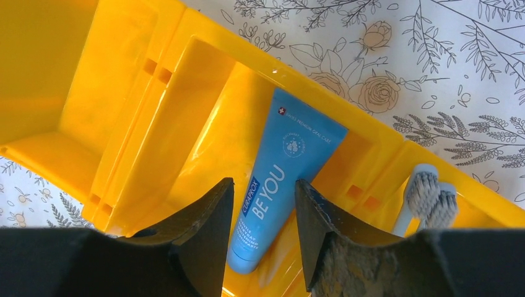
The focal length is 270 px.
Seen from the wrist camera, the toothbrush at (421, 190) is offset from the fingertips by seven centimetres to the right.
Horizontally, the blue toothpaste tube is offset from the gripper to the right.
Lining my fingers up with the yellow bin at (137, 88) takes a sideways move of seven centimetres to the left.
From where the picture was taken, the toothbrush at (421, 190) is about twelve centimetres away.
